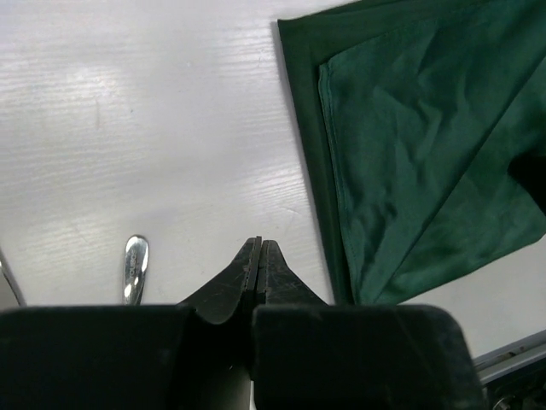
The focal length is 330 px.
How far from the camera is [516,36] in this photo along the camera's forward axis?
0.24m

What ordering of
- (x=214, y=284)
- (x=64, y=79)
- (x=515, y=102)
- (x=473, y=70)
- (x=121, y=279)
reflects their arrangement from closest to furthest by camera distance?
(x=214, y=284), (x=64, y=79), (x=121, y=279), (x=473, y=70), (x=515, y=102)

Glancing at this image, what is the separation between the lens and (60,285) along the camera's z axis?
0.20 meters

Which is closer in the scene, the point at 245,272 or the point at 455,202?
the point at 245,272

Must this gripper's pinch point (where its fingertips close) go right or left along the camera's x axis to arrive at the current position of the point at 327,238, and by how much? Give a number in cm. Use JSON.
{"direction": "right", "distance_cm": 4.4}

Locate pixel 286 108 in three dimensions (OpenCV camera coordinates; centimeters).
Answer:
(0.7, -6.4, 21.1)

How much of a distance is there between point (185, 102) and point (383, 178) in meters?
0.15

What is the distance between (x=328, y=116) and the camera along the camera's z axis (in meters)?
0.22

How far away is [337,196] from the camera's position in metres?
0.24

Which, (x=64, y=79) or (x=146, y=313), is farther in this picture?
(x=64, y=79)

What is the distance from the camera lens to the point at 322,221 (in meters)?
0.24

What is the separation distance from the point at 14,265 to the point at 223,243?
121mm

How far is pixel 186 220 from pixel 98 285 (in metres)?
0.07

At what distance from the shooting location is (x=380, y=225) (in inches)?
10.16

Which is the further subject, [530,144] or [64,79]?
[530,144]

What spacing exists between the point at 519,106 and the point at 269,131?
21.1 centimetres

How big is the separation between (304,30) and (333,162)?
0.08 m

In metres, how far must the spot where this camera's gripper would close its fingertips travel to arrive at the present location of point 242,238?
0.08

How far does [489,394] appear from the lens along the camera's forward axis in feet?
1.28

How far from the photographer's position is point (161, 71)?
0.602 feet

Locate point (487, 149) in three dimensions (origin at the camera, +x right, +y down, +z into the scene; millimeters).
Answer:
(173, -49, 269)

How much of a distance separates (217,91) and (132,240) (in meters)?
0.10

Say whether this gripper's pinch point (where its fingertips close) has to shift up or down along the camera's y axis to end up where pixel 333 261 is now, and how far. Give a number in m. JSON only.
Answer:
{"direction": "down", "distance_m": 0.023}

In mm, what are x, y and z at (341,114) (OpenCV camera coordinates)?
(44, -63, 220)

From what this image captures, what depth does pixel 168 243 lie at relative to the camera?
216mm

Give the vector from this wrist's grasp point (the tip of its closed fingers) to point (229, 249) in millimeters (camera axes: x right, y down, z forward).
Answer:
(-26, 11, 81)

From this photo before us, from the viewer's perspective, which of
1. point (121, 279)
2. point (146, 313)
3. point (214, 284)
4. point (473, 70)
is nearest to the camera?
point (146, 313)
